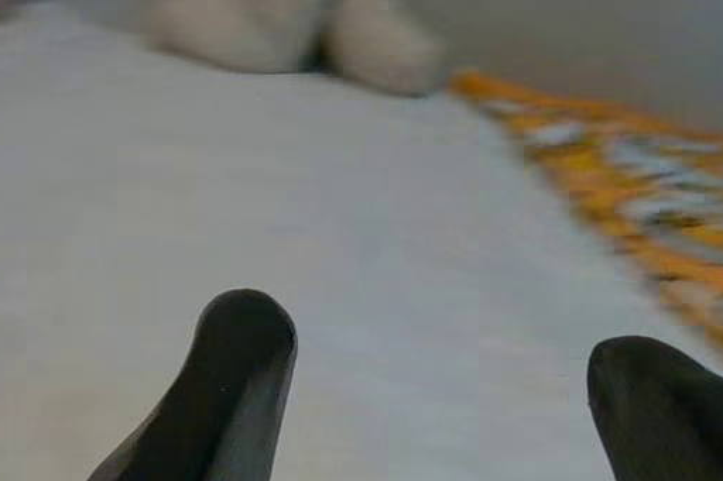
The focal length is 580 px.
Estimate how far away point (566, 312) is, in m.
0.447
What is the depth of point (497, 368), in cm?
36.4
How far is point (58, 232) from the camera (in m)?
0.384
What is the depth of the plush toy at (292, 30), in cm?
91.4
